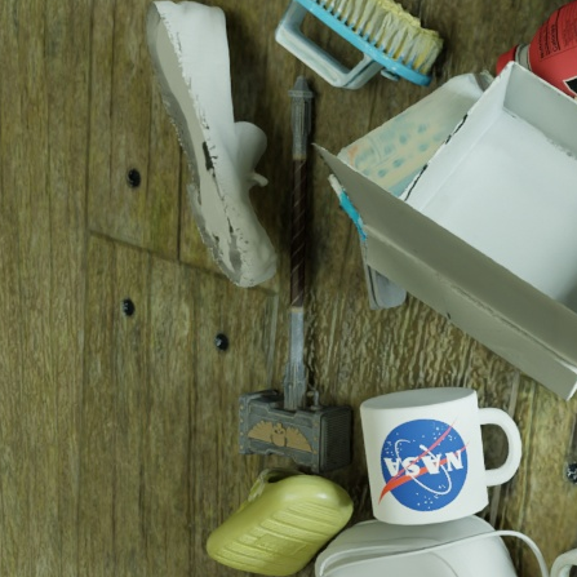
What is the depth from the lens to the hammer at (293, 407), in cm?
99.9
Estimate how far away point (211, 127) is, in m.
0.94
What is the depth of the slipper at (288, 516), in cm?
103.5
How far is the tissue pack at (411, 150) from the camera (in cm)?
86.2
